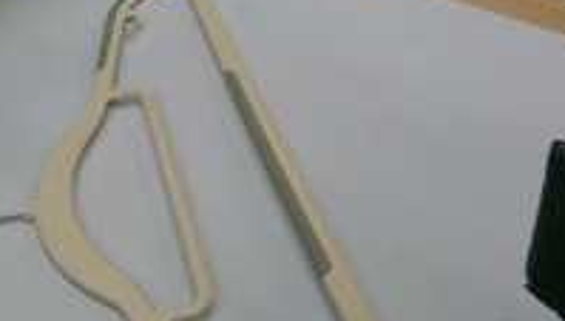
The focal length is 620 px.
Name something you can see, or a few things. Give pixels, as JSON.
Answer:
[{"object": "hanger", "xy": [75, 197]}]

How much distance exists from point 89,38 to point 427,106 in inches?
8.52

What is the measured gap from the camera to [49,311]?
0.818ft

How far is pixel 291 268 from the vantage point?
273 millimetres

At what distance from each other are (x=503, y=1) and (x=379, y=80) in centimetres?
17.0

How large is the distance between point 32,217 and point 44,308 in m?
0.051

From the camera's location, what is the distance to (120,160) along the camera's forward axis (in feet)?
1.033

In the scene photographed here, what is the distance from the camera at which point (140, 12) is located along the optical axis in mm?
420

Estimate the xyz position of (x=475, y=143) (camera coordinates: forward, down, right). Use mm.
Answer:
(337, -9, 98)

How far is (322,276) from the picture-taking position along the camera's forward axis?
0.271m

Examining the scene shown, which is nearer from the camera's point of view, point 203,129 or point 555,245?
point 555,245

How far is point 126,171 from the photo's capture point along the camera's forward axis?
310 millimetres

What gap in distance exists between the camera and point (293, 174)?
12.14 inches

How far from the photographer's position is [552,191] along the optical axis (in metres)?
0.094

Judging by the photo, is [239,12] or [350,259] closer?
[350,259]

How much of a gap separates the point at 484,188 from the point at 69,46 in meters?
0.260

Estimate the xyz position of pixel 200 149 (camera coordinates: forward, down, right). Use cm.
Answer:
(32.4, -0.6, -4.4)

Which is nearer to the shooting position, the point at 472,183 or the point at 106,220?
the point at 106,220
